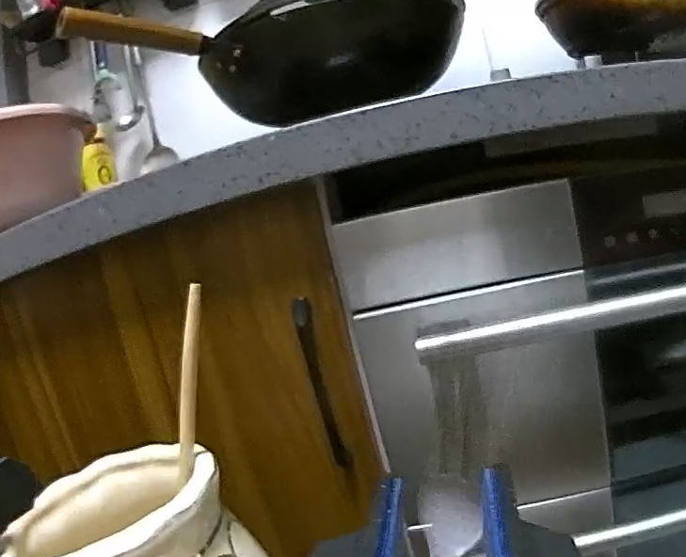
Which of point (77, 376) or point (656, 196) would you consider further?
point (77, 376)

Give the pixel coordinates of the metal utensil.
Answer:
[444,533]

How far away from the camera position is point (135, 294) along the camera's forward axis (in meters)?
0.515

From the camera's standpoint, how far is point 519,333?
427 millimetres

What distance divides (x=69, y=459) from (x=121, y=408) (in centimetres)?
10.5

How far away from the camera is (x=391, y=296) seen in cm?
47.9

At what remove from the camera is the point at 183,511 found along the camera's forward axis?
148 mm

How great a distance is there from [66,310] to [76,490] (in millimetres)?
384

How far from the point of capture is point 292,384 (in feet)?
1.646

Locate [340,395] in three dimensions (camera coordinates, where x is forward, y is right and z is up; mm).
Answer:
(491, -3, -100)

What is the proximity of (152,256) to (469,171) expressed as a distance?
0.941ft

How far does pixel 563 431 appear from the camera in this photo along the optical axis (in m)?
0.473

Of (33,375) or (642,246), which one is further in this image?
(33,375)

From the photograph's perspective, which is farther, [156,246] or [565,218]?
[156,246]

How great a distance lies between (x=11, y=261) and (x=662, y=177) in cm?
59.8

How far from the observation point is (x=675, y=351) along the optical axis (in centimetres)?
44.5

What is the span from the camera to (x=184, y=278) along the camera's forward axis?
0.505 meters

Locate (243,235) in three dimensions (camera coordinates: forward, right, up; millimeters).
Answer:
(492, -86, 37)
